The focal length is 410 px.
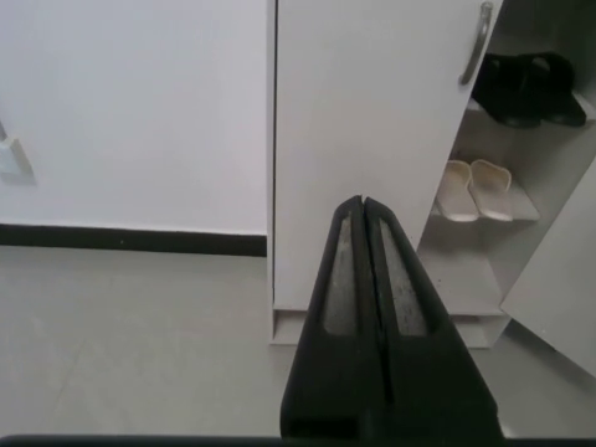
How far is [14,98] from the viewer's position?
0.854 meters

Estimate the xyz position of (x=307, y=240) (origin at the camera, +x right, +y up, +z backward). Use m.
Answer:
(0.017, -0.028, -0.677)

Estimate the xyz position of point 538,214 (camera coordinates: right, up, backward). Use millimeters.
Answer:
(471, 19, -758)

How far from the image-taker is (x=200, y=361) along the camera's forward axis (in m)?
0.901

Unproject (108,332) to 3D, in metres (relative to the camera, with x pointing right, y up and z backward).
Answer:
(-0.426, -0.246, -0.949)

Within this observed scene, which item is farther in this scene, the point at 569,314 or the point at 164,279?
the point at 164,279

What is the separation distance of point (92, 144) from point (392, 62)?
2.329ft

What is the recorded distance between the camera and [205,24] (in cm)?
73.9

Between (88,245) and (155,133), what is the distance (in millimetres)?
416

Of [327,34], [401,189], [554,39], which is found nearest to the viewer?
[327,34]

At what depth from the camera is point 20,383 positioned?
86.2cm

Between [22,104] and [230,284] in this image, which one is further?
[230,284]

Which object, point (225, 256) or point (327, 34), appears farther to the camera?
point (225, 256)

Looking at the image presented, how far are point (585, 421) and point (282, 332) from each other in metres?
0.706

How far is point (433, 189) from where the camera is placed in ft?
2.013

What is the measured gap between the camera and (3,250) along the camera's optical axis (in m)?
1.127

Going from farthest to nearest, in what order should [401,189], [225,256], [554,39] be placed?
[225,256] → [554,39] → [401,189]

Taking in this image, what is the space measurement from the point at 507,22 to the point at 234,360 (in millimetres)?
872

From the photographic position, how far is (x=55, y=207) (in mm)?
1047

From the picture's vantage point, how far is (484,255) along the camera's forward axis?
3.180ft

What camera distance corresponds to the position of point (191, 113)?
2.817ft

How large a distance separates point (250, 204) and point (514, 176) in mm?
617

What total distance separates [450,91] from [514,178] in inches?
17.78
